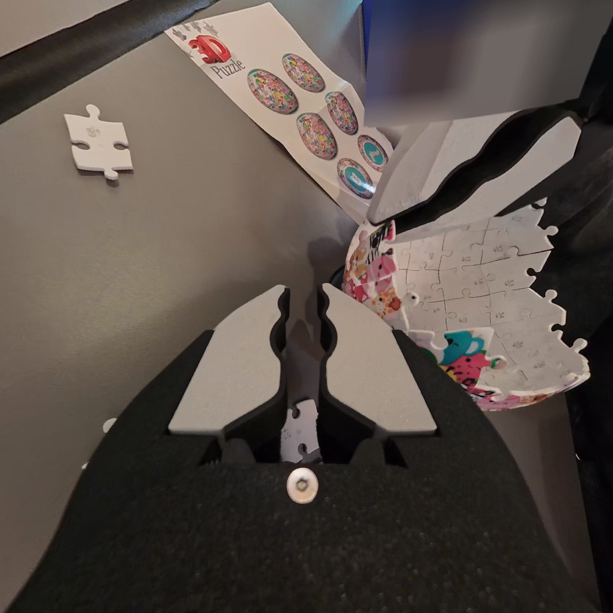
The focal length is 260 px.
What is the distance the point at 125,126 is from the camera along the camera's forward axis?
146 millimetres

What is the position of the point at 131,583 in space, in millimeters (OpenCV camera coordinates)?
(-26, 41, 38)

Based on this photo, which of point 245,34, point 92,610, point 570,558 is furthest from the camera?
point 570,558

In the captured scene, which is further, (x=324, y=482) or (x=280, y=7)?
(x=280, y=7)

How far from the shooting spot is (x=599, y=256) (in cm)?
30.8

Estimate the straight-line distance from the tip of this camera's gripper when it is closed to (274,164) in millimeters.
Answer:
115

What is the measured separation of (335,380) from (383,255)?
2.38 inches

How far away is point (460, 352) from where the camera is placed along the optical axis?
0.10 metres

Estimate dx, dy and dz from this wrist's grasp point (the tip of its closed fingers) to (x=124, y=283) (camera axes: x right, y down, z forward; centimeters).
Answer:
(-8.6, -0.1, -2.0)

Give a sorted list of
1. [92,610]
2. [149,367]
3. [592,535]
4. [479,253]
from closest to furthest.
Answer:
[92,610]
[149,367]
[479,253]
[592,535]

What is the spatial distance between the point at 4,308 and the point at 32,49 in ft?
0.45

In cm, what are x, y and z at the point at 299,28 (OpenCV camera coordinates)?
(-0.8, -29.1, 26.9)

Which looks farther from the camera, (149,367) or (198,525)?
(149,367)

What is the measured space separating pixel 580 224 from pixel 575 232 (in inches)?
0.45

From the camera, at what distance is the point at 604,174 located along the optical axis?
0.21 meters

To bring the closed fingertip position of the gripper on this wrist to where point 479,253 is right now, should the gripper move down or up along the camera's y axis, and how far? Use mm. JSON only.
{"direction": "up", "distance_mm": 28}

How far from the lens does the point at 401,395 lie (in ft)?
0.23

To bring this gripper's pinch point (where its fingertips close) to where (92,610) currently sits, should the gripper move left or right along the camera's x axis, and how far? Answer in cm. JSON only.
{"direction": "left", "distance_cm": 2.9}

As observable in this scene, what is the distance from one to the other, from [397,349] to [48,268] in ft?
0.48

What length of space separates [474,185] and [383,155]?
214 millimetres

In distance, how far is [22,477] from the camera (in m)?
0.09

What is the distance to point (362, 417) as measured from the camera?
0.07 meters

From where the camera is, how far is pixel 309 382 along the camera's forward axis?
15.9 centimetres

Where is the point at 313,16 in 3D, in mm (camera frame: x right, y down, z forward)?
(8, -329, 292)

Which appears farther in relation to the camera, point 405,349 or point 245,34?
point 245,34

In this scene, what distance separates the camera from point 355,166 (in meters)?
0.25

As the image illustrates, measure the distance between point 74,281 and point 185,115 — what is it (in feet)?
0.42
